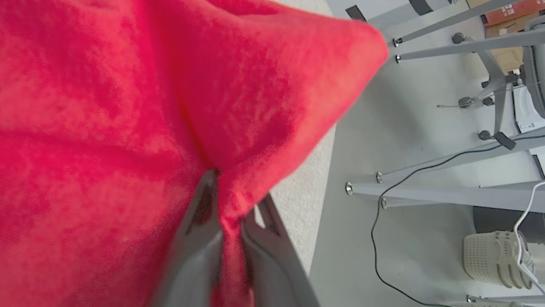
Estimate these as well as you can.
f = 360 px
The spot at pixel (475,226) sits 2.02 m from the camera.
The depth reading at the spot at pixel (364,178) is 1.34 m.
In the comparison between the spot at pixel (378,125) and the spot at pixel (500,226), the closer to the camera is the spot at pixel (378,125).
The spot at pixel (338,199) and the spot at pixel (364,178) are 0.19 m apart.
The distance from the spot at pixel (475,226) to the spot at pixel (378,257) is 0.95 m.
